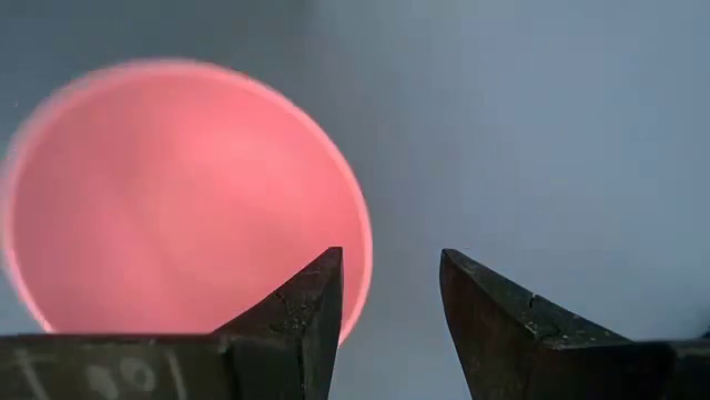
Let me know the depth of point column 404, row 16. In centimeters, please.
20.3 cm
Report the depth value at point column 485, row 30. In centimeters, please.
20.8 cm
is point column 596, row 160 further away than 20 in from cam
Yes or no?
No
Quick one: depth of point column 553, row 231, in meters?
0.242 m
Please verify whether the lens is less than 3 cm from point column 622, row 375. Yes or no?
No
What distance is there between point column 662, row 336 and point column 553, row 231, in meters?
0.128 m
